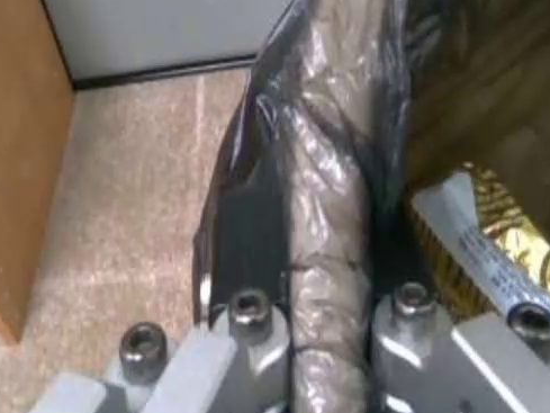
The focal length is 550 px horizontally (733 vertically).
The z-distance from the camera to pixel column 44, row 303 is 0.64 m.
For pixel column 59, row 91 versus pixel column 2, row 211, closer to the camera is pixel column 2, row 211.
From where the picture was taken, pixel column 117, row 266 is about 0.65 m away.
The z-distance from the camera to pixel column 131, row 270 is 0.65 m.
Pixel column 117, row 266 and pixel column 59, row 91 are 0.22 m apart.
